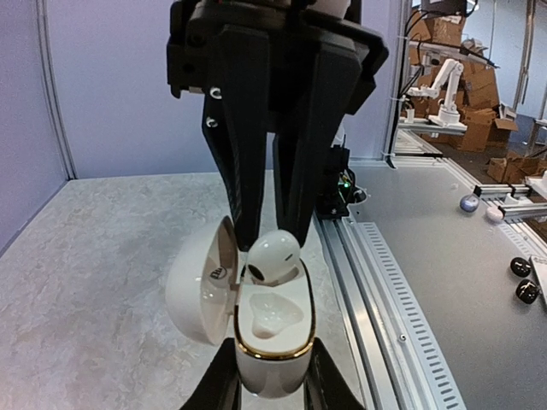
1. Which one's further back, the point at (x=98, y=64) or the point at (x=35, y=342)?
the point at (x=98, y=64)
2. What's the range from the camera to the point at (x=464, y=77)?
roughly 307.3 centimetres
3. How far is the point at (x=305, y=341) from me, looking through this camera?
roughly 6.8 centimetres
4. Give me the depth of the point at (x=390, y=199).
roughly 66.3 centimetres
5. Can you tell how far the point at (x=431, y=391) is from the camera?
roughly 27.0 centimetres
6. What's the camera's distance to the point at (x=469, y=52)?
roughly 59.5 centimetres
